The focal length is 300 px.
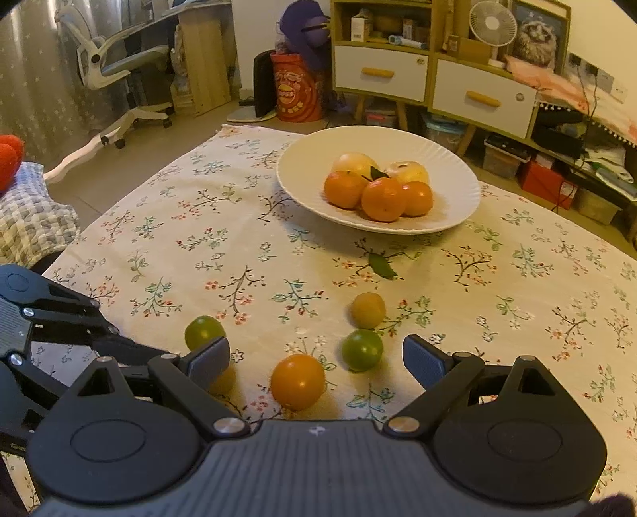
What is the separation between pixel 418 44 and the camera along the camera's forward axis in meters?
0.755

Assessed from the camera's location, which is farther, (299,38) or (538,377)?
(299,38)

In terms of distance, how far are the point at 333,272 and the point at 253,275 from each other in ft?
0.220

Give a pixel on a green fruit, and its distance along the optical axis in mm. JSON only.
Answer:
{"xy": [362, 350], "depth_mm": 178}

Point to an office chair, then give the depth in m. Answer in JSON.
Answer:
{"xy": [120, 68], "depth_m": 1.036}

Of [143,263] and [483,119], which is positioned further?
[483,119]

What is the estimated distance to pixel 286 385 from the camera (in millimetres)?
162

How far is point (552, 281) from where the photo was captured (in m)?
0.220

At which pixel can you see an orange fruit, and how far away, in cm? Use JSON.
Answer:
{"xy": [297, 381], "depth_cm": 16.1}

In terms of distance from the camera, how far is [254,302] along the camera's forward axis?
22.7 centimetres

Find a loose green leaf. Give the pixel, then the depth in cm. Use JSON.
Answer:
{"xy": [382, 265], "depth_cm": 24.8}

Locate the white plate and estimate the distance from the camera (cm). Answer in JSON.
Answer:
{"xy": [303, 159], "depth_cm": 30.9}

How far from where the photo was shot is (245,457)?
0.043 metres

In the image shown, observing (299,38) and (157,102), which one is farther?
(157,102)

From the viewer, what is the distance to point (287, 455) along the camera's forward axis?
45 millimetres

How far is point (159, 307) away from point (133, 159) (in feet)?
4.545

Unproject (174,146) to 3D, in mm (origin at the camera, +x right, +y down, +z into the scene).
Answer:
(-694, -610, 1243)

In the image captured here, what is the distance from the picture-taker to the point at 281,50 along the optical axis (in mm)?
1063

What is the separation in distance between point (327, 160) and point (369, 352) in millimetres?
232

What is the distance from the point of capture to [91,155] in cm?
136.5

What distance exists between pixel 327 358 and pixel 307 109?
1.296 meters

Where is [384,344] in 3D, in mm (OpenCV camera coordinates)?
(47, 51, 196)
